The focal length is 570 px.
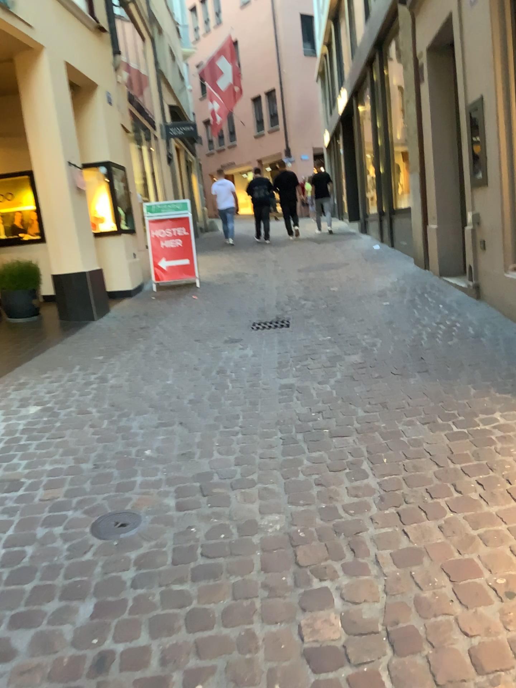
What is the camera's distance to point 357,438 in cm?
268

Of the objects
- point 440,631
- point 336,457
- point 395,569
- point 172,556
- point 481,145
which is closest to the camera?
point 440,631

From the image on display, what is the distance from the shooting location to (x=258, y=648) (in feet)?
5.02

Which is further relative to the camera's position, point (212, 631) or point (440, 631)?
point (212, 631)

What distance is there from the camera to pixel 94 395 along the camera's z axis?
3.67 metres

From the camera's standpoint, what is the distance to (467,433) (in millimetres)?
2518

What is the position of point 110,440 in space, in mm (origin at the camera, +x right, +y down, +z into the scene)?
(-756, 538, 2951)

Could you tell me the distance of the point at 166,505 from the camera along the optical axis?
228 cm

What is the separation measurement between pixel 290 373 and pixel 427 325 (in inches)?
50.9

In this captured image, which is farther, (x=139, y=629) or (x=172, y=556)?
(x=172, y=556)

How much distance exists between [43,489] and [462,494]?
173 cm

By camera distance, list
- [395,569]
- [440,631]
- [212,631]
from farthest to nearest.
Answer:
[395,569] → [212,631] → [440,631]

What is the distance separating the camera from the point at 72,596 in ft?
5.83

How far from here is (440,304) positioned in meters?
4.96

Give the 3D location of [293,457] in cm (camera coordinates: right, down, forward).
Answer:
(16, 55, 260)

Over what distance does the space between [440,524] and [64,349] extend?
12.3 feet

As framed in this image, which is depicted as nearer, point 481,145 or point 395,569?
point 395,569

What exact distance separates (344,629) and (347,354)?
8.19 ft

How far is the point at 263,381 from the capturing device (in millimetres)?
3633

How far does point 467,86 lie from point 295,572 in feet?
13.0

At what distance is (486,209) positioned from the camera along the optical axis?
4387 mm

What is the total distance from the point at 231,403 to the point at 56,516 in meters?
1.29

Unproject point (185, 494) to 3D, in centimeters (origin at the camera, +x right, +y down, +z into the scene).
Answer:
(-29, 65, 235)
